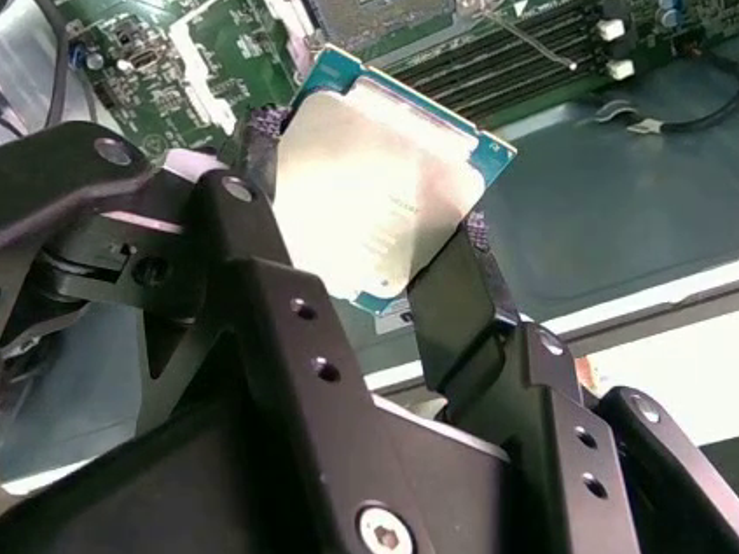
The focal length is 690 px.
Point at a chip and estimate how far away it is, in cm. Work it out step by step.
Pixel: (381, 196)
Edge pixels: (279, 138), (447, 235)
Size in pixels = √((447 − 279)² + (235 − 138)²) = 194 px
Actual size ≈ 4.2 cm
Distance from the camera = focal length × actual size ÷ size in pixels = 690 × 4.2 ÷ 194 = 14.9 cm
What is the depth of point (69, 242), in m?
0.100
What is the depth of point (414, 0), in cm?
30.7
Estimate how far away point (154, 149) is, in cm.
35.6
